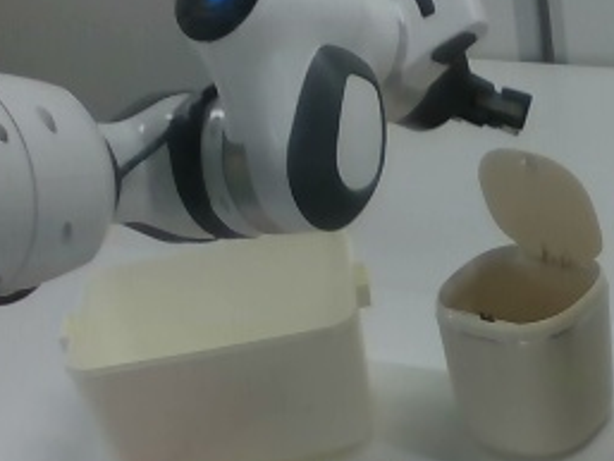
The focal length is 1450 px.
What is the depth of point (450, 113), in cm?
104.4
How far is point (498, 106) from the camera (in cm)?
106.6
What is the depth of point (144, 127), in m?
0.921
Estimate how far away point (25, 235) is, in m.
0.683
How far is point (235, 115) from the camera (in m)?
0.878
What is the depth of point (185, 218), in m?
0.931
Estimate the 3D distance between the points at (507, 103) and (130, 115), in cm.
27.7
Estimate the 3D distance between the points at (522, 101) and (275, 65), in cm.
25.1
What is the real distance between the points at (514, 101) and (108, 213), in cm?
41.7
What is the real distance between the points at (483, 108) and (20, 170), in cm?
45.3
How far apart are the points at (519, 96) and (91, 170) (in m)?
0.430
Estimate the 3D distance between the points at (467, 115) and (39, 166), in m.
0.459
